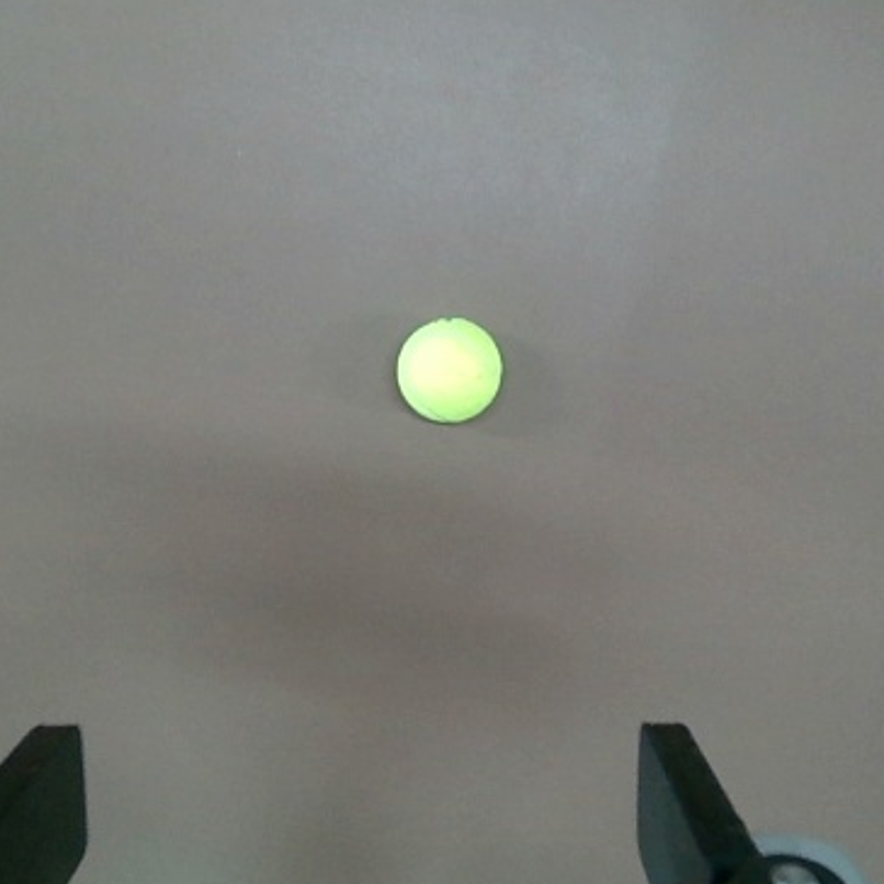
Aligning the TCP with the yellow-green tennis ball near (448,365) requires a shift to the right.
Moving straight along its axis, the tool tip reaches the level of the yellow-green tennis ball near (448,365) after 424 mm.
